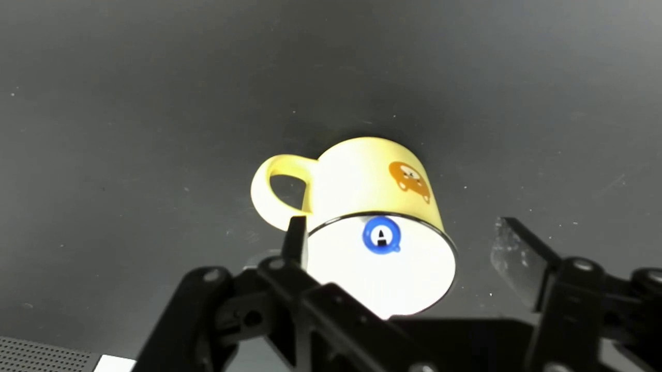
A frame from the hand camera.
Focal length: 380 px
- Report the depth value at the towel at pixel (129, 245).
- I can't tell, because I don't see any towel.
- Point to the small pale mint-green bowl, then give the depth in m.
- I don't see any small pale mint-green bowl in this image.
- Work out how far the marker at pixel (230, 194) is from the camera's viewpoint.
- I can't find the marker in this picture.
- Find a black table. Give the pixel, then the depth in m.
- (155, 103), 0.253 meters
- Report the point-to-point distance between the yellow mug at pixel (357, 180) and pixel (346, 141).
- Roughly 0.053 meters.
